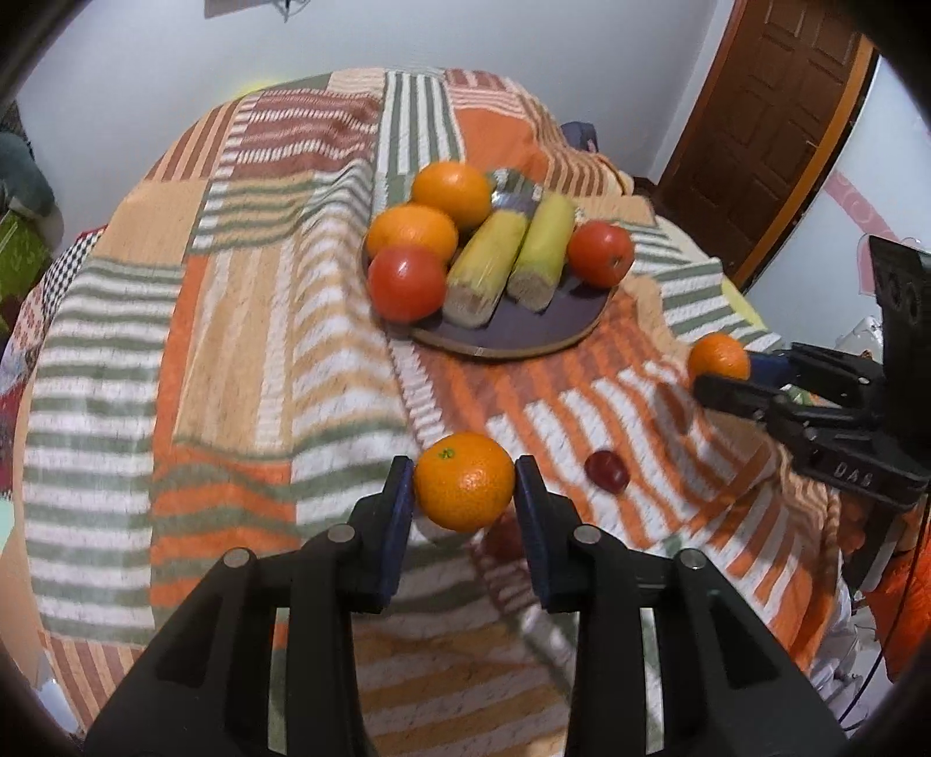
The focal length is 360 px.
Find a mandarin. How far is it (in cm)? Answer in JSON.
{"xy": [464, 495], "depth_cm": 10.4}
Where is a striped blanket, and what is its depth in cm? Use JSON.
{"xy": [245, 361], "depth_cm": 20.2}
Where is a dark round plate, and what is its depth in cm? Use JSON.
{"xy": [517, 337], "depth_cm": 22.7}
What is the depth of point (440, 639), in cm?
11.6
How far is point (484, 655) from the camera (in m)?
0.111
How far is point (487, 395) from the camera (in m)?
0.204
